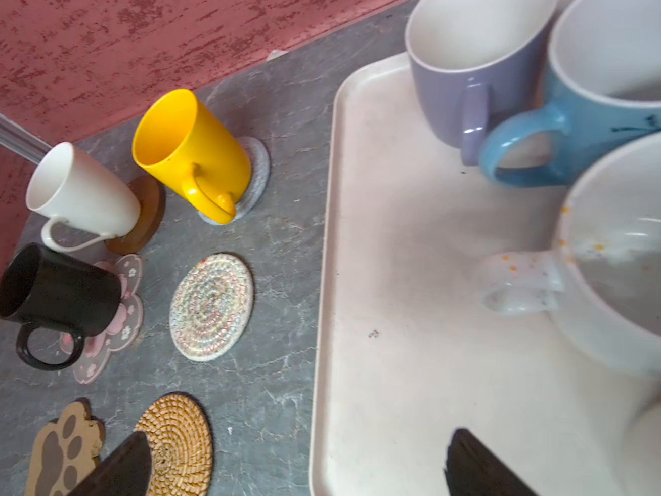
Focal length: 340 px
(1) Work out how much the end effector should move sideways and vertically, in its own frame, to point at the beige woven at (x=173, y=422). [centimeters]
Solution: Left: 11.1 cm, down: 18.9 cm
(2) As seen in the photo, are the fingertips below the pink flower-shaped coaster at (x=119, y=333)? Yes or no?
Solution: Yes
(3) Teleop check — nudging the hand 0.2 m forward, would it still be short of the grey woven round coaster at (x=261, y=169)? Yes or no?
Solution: Yes
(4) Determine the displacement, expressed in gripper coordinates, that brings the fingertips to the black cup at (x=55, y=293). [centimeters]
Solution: Left: 24.9 cm, down: 10.7 cm, forward: 24.8 cm
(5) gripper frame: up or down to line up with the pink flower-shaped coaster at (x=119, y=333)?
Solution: Down
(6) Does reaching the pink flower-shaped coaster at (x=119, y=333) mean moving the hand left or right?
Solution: Left
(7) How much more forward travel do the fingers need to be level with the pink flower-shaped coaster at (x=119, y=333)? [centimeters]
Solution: 26.4 cm
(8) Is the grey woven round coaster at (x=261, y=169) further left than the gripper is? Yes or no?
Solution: Yes
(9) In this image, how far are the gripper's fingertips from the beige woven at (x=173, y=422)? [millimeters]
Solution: 273 mm
